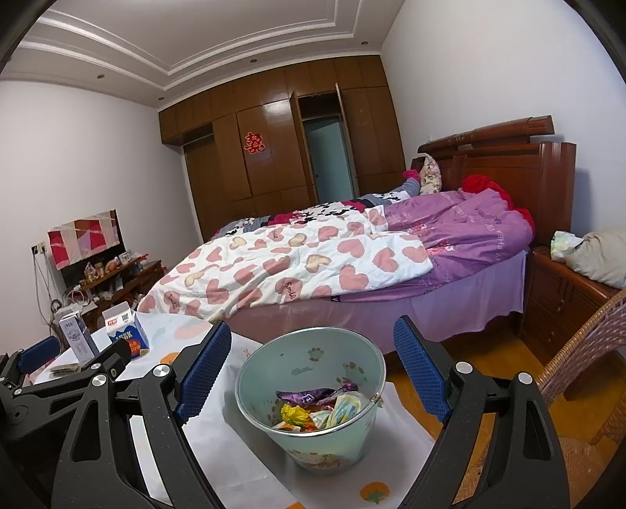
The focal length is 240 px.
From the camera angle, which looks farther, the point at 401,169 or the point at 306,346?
the point at 401,169

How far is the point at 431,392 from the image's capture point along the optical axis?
7.8 centimetres

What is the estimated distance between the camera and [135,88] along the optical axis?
204.1cm

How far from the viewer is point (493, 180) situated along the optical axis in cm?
106.0

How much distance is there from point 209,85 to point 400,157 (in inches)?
123.60

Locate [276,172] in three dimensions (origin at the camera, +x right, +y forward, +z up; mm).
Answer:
(-477, 3262, 1195)

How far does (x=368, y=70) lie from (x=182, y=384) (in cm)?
402.0

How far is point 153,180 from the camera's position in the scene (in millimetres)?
2917

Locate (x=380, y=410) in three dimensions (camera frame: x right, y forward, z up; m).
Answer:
(0.148, 0.419, -0.322)

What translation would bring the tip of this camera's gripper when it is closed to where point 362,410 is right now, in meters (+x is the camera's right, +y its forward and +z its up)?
(0.058, 0.101, -0.138)

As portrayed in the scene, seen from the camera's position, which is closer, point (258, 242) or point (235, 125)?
point (258, 242)

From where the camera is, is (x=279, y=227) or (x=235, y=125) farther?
(x=235, y=125)

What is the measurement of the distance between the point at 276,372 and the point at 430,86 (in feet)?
8.75

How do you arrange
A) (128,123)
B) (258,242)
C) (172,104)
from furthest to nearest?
(172,104)
(128,123)
(258,242)

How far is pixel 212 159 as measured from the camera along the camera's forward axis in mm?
3723

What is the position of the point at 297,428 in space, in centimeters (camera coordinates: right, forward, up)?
(-1.9, 30.0, -26.0)

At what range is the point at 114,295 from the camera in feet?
5.37

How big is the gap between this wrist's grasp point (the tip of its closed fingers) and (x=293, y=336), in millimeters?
307

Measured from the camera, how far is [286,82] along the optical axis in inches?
112.71

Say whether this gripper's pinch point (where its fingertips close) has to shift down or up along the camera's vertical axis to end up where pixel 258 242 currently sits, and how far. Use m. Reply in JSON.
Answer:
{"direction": "up", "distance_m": 0.114}

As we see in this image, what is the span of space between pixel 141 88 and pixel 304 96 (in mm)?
2427

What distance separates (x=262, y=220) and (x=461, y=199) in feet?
5.36

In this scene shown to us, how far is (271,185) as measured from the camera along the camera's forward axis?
10.917 feet

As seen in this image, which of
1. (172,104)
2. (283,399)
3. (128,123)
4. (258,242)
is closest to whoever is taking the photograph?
(283,399)

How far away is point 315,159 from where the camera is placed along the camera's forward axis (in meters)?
4.00

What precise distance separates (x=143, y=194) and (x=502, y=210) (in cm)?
375.0

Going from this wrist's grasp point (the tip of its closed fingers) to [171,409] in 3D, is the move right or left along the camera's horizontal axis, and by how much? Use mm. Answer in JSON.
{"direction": "left", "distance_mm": 51}
